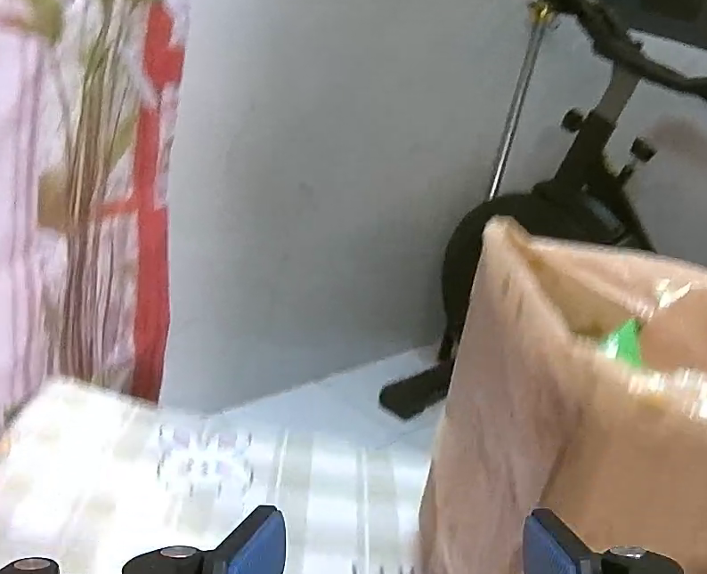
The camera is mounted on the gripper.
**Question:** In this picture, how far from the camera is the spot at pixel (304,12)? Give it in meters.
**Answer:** ~1.17 m

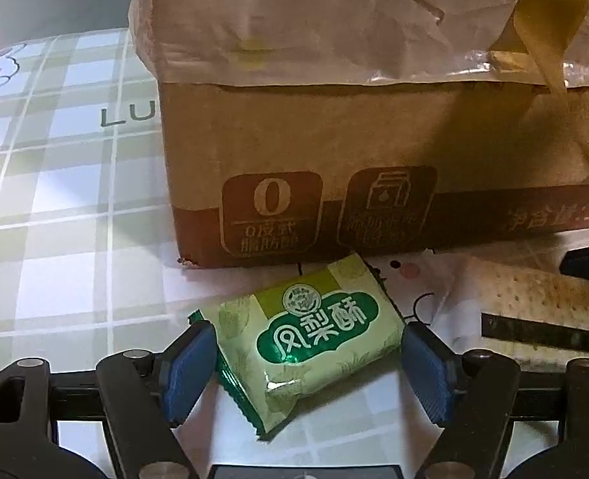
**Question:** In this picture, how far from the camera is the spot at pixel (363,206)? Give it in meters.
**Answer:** ~0.18 m

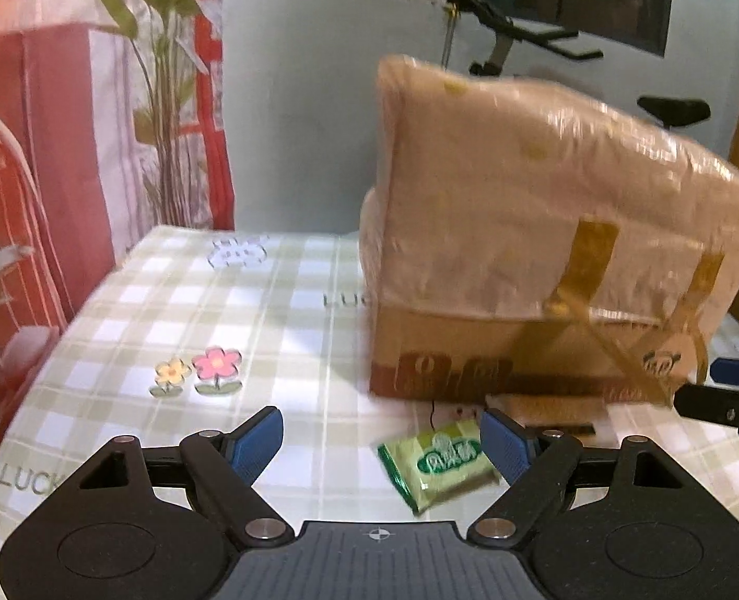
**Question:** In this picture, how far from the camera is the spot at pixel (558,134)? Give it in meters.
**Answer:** ~0.16 m

